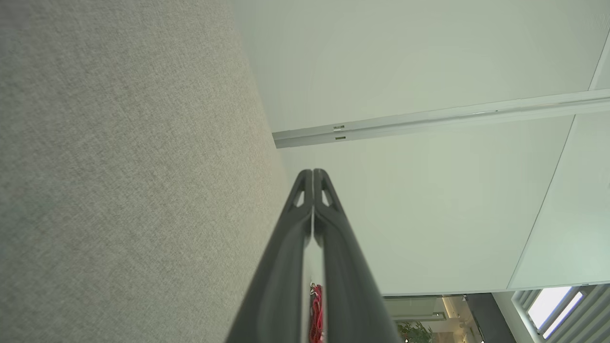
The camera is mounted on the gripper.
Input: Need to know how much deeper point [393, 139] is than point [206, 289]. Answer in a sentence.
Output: Point [393, 139] is 536 mm farther back.
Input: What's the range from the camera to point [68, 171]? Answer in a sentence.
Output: Its depth is about 115 mm.
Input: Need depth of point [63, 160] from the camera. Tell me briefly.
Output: Roughly 113 mm.
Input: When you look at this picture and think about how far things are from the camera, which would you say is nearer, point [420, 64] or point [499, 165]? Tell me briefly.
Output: Going with point [420, 64].
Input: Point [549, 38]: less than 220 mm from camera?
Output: Nope.
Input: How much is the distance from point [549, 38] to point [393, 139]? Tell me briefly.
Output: roughly 449 mm
